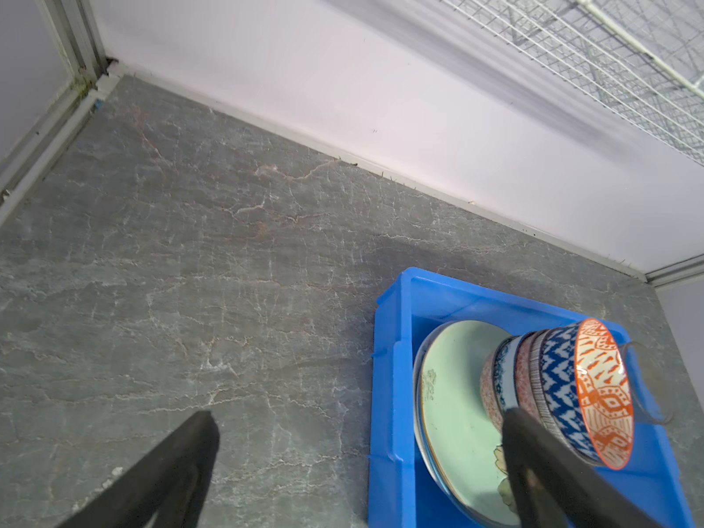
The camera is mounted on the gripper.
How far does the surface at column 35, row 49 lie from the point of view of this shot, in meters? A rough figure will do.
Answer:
Around 0.34m.
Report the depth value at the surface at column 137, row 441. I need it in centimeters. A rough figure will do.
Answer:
Around 26cm.
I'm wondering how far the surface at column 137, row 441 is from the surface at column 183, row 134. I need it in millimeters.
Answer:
Around 332mm.
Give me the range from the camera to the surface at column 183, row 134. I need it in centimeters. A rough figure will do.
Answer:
Around 39cm.
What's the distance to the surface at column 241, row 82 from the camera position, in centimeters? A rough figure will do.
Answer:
Around 42cm.
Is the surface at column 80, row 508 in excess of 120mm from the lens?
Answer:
Yep.
